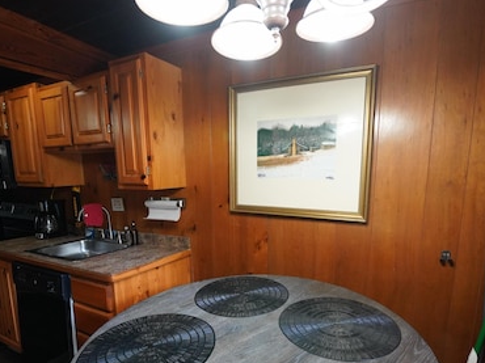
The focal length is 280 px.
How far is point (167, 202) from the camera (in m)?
2.086
